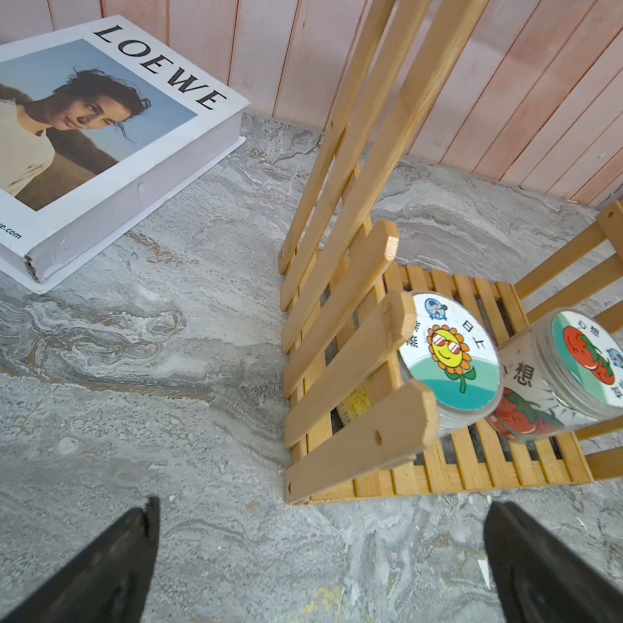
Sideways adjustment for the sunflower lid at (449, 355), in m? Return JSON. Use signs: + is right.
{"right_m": 0.077}
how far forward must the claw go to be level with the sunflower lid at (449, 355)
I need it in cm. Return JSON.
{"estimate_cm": 11.5}
